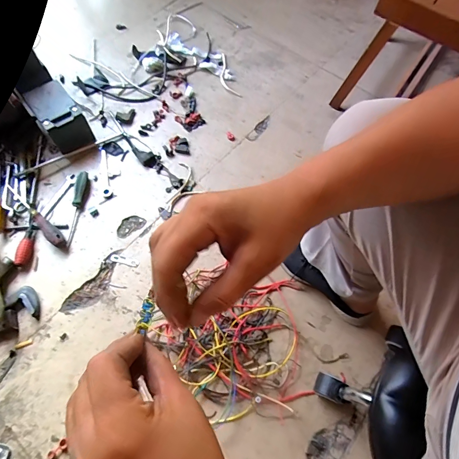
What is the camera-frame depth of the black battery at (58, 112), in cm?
85.7
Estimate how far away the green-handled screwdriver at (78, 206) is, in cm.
78.4
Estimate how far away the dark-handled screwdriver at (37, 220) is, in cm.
77.1
